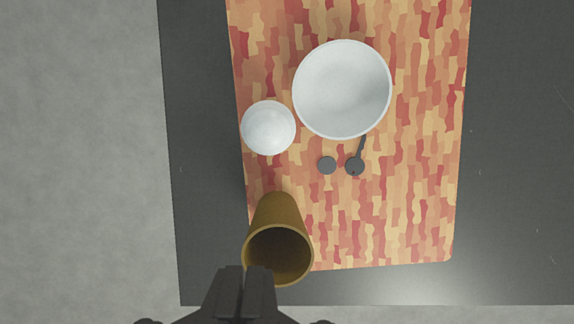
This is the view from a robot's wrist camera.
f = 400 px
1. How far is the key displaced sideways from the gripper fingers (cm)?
Right 10.1 cm.
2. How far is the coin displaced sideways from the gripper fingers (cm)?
Right 6.7 cm.
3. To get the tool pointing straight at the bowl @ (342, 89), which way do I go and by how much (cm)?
Right 8.0 cm / up 3.3 cm.
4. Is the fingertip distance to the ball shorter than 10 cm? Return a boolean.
False
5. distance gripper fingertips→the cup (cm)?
34.0 cm.
